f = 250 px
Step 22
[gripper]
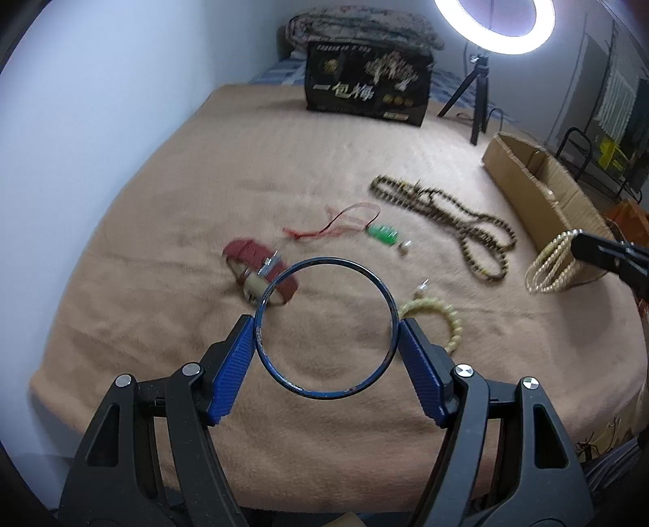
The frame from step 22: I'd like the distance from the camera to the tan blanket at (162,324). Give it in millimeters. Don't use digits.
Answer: one hundred seventy-nine millimetres
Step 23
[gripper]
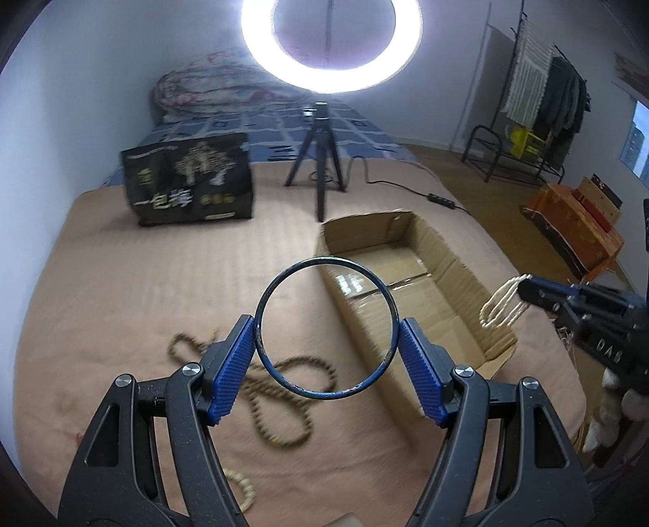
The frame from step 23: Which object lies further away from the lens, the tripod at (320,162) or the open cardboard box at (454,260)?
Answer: the tripod
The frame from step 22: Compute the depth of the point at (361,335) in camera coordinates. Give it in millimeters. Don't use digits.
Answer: one hundred eighty-seven millimetres
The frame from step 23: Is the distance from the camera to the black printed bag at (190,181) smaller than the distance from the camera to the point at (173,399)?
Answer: nope
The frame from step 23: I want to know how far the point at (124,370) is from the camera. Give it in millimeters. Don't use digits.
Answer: two hundred five millimetres
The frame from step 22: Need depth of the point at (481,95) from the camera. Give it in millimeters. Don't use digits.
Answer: three hundred fifty-eight millimetres
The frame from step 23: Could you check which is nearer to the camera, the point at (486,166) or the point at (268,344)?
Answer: the point at (268,344)
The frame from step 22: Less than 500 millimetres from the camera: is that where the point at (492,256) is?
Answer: yep
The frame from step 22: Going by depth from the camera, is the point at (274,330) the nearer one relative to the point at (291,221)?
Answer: yep
